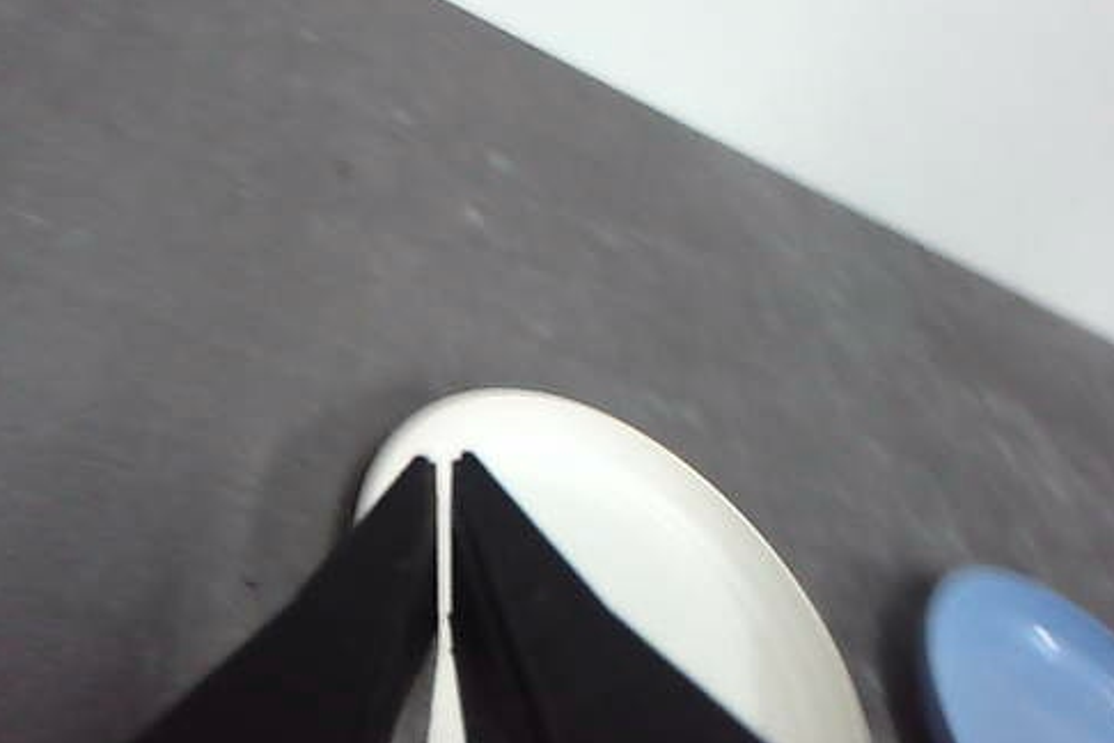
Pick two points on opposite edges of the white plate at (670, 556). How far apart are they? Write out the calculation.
Physical span ≈ 19.2 cm
Edges: (408, 422), (846, 672)
Apparent span = √((846 − 408)² + (672 − 422)²) = 504 px
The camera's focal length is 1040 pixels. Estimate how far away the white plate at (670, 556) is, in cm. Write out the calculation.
Depth = focal length × physical span / apparent span = 1040 × 19.2 / 504 = 39.6 cm
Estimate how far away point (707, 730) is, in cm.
7.1
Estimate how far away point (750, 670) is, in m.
0.392
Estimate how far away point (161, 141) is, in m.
0.465
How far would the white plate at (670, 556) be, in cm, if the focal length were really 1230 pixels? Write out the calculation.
Depth = focal length × physical span / apparent span = 1230 × 19.2 / 504 = 46.9 cm
